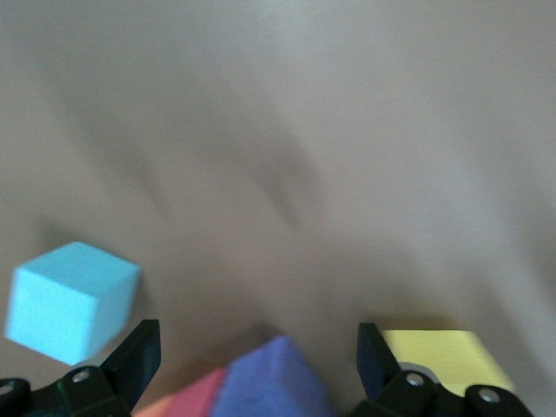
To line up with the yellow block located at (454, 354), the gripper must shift right.
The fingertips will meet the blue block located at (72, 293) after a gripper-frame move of 133 millimeters to the left, 1 millimeter up and 65 millimeters forward.
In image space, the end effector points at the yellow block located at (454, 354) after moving down.
